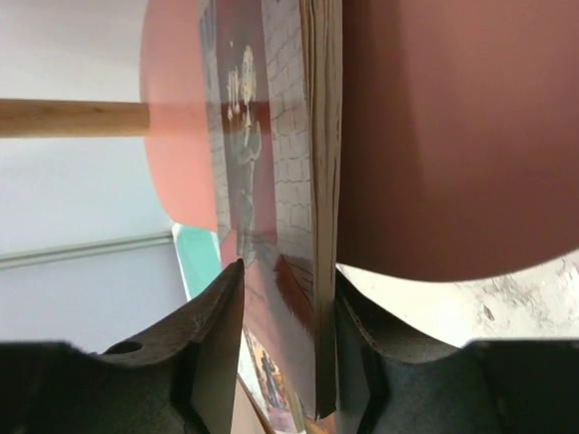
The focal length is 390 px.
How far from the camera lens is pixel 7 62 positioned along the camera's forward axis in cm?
37.3

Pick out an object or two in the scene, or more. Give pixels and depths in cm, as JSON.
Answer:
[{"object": "red book", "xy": [260, 157], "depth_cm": 14.1}, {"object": "wooden shelf post", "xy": [59, 117], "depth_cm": 30.5}]

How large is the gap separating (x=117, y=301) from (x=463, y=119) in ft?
3.402

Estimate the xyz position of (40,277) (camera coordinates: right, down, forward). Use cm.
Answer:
(-59.3, 14.5, 91.5)

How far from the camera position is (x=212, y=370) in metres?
0.087

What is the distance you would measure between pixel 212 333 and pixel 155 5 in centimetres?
28.4

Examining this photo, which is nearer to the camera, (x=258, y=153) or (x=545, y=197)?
(x=545, y=197)

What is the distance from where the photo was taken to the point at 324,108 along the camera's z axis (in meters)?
0.107

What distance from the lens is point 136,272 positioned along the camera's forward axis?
1.024 metres

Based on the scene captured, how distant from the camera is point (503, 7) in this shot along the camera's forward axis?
80mm

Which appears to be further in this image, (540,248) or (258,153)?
(258,153)

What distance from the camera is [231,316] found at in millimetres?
115

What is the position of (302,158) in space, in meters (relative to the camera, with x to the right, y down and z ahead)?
(0.004, -0.017, 0.110)

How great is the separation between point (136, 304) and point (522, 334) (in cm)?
92.4

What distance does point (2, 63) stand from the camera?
372mm

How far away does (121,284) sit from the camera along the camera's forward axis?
0.997m

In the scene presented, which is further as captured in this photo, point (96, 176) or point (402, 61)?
point (96, 176)
